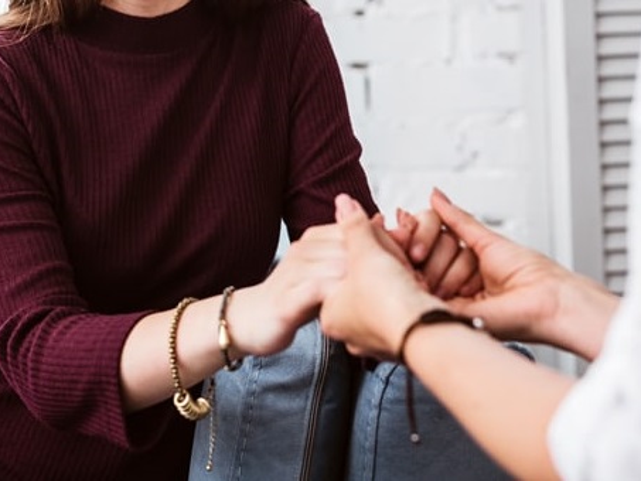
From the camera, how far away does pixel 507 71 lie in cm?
170

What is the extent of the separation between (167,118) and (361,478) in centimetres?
41

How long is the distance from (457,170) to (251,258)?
0.52m

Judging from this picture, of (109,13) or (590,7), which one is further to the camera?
(590,7)

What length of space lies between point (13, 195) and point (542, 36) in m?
0.83

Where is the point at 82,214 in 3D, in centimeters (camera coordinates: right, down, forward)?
(-23, -3, 121)

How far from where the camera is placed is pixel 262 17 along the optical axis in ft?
4.44

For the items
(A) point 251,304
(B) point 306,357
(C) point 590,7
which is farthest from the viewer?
(C) point 590,7

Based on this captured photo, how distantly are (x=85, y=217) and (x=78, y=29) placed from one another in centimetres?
20

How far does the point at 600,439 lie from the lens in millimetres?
587

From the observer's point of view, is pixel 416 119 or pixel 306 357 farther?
pixel 416 119

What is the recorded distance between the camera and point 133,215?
1.23m

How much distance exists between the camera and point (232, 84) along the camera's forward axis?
4.29 feet

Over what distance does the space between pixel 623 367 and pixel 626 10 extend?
43.2 inches

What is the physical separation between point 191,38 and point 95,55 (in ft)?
0.36

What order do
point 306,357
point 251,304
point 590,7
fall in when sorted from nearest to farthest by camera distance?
point 251,304 < point 306,357 < point 590,7

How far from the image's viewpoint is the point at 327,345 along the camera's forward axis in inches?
46.6

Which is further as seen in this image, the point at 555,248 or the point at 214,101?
the point at 555,248

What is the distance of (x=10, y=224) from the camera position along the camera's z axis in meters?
1.14

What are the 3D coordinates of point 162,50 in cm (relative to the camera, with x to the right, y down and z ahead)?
(-17, -20, 129)

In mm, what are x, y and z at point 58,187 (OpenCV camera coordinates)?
(-259, -52, 1222)

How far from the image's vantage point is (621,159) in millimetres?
1612

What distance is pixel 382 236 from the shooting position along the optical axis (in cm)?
101
